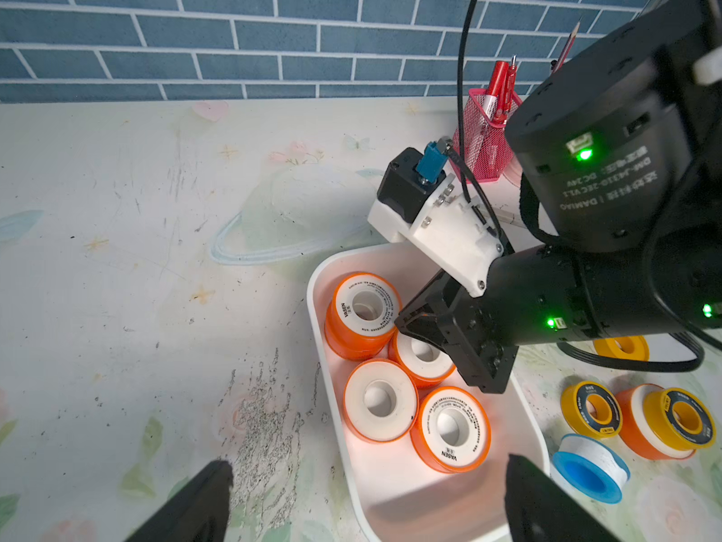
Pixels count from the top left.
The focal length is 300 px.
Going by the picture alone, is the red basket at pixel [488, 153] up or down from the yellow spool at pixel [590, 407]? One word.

up

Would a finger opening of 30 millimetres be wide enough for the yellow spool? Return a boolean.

false

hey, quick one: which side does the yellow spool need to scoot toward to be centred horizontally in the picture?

left

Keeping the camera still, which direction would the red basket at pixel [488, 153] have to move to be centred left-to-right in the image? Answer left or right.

left

